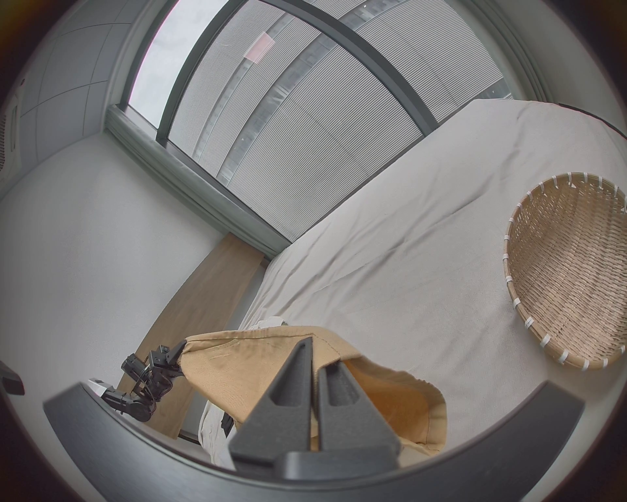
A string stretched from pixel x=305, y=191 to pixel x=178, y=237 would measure 1090 mm.
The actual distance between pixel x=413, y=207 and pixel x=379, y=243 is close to 166 mm.
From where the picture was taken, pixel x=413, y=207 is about 487 mm away.
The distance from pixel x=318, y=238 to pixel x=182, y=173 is 1232 mm.
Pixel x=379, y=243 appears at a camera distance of 515 mm.
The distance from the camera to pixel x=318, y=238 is 995 mm.
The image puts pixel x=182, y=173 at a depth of 1081 mm.
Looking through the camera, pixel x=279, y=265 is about 1247 mm away.
